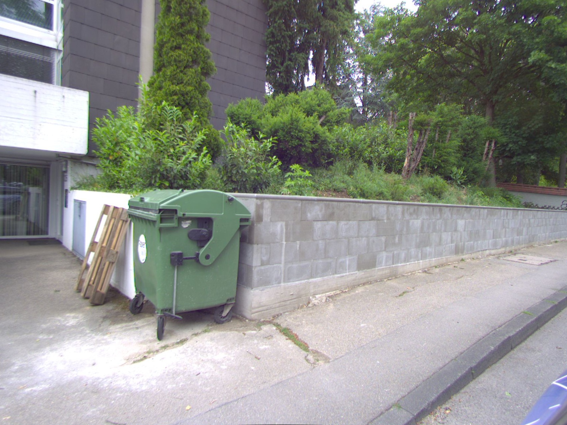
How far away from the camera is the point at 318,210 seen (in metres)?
4.72

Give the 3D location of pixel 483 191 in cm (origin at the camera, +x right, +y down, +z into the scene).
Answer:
(823, -82, 1450)

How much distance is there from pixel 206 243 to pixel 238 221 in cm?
41

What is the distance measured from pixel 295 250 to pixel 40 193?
8.58m

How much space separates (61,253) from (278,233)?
5.59 meters

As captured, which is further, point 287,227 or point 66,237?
point 66,237

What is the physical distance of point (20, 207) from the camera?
9353mm

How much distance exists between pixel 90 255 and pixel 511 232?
10.4 m

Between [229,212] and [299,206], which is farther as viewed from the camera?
[299,206]

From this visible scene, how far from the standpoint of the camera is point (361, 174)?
9.25m

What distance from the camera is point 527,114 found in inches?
679

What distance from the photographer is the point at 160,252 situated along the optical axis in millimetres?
3352

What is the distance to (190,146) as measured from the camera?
5.19 meters

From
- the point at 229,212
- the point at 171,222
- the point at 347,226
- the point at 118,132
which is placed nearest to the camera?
the point at 171,222

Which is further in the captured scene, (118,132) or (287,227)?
(118,132)

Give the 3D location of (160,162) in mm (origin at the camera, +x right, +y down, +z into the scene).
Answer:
(-1684, -656, 4810)

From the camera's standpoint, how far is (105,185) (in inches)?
288

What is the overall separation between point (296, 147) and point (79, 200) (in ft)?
14.8

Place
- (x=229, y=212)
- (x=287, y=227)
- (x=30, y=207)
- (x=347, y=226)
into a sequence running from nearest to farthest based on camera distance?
1. (x=229, y=212)
2. (x=287, y=227)
3. (x=347, y=226)
4. (x=30, y=207)

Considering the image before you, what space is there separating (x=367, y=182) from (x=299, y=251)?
14.7ft

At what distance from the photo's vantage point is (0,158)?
8909 mm

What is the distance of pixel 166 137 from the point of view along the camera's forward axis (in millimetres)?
5382

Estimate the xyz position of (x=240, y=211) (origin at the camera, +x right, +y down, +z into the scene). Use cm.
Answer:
(-46, -1, 376)
